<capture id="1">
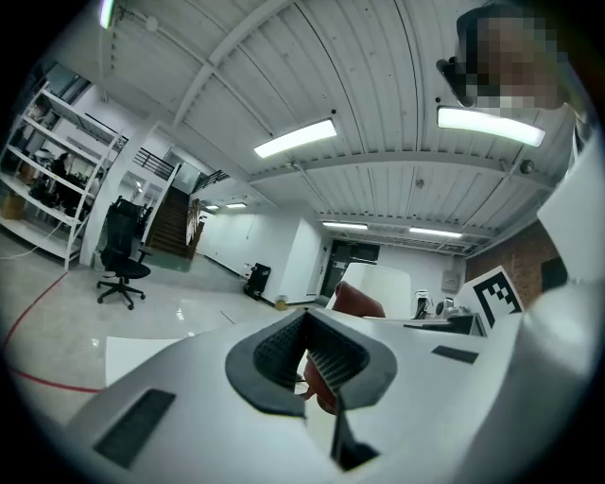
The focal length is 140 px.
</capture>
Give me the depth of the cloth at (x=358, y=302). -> 0.16m.
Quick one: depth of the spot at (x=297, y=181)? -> 3.08m.
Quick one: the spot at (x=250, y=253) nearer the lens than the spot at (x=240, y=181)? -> No.
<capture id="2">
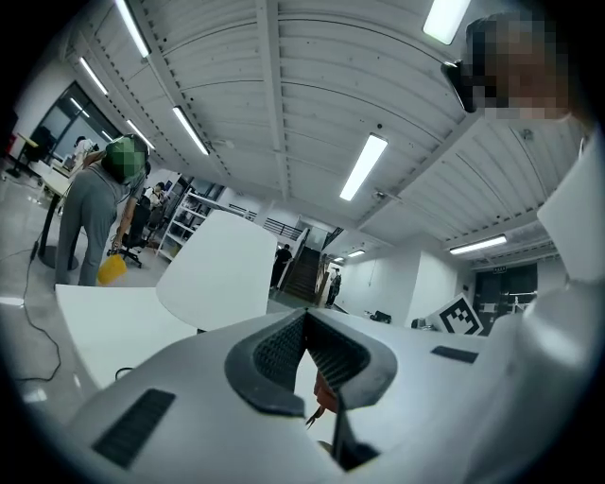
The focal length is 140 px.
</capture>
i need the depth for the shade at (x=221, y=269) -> 0.20m.
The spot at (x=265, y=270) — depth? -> 0.24m.
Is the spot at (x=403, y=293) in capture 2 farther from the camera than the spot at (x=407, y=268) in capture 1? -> No.
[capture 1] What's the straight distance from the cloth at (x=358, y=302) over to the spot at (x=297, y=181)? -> 3.25m.
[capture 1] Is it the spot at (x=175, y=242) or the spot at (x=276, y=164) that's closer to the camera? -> The spot at (x=276, y=164).
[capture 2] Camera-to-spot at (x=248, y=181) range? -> 3.77m.
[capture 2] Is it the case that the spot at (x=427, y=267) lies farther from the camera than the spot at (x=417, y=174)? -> Yes.
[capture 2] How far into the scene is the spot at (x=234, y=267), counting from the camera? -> 0.21m.
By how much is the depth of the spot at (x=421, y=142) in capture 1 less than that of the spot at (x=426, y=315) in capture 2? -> 0.91m.
